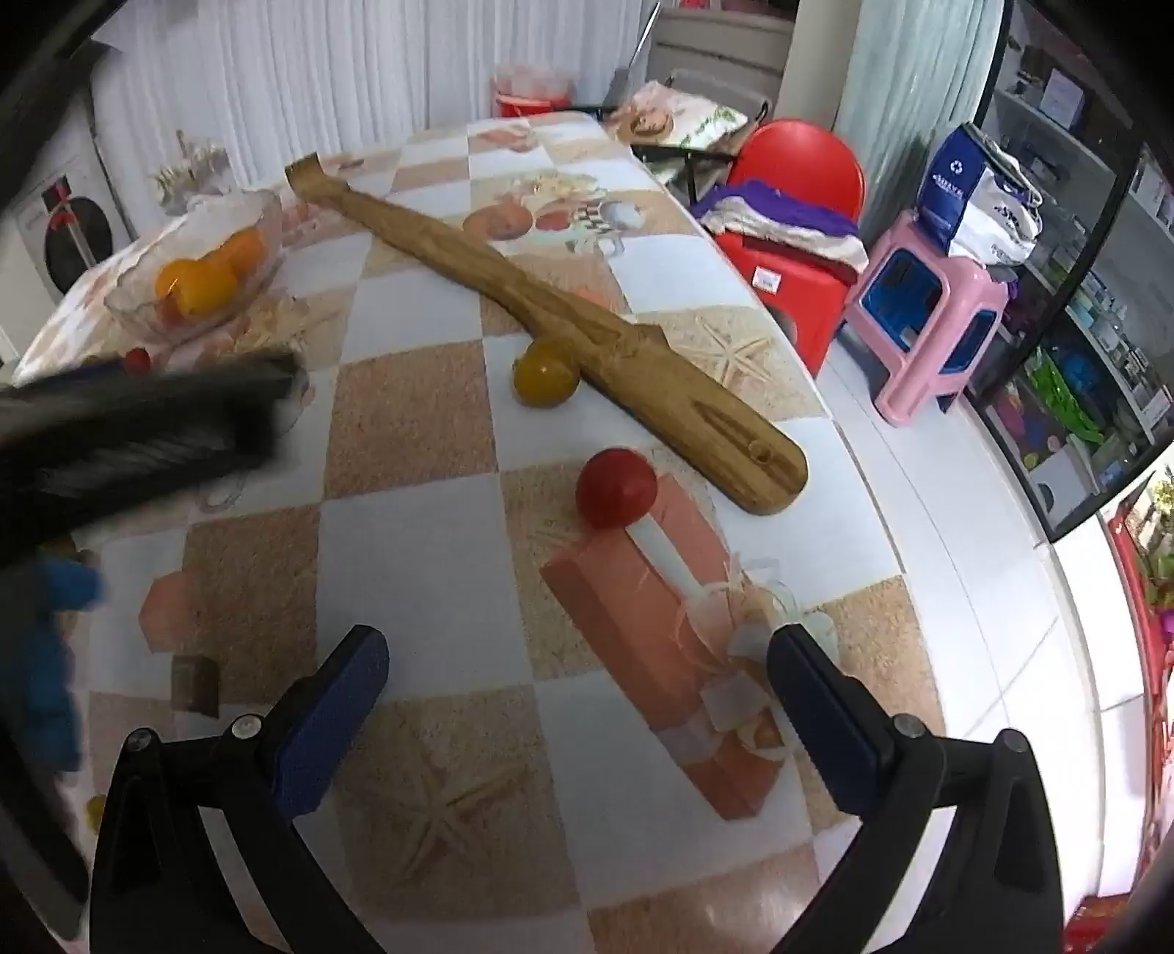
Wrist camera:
Suppose the camera faces due south. Is the yellow fruit at pixel x=544, y=372 on the west or east side of the long wooden stick at pixel x=756, y=465?
East
A vertical partition drawn in the image halfway between the yellow fruit at pixel x=544, y=372 and the long wooden stick at pixel x=756, y=465 splits the picture in two. Which part holds the long wooden stick at pixel x=756, y=465: right or left?
Right
